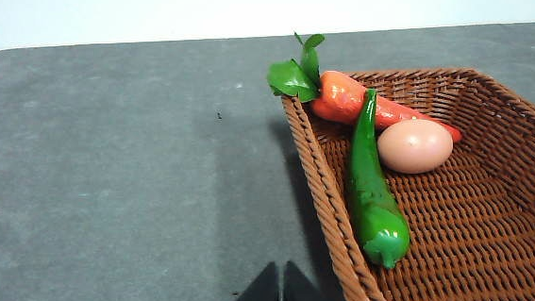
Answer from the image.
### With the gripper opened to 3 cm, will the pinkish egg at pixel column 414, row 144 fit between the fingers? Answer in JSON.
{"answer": false}

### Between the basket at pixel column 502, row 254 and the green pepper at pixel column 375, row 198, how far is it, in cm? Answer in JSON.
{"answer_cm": 9.2}

